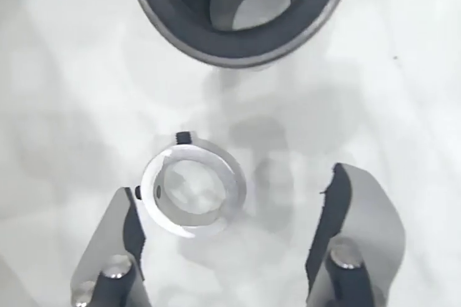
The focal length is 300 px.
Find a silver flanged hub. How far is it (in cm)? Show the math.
Position in the image: (162, 206)
Opposite edges: (158, 154), (228, 223)
Span in the image = √((228 − 158)² + (223 − 154)²) = 98 px
Physical span ≈ 5.0 cm
Depth = focal length × physical span / span in the image = 300 × 5.0 / 98 = 15.3 cm
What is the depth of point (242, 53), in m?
0.071
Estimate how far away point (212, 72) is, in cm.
13.9
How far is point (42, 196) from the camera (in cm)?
17.3
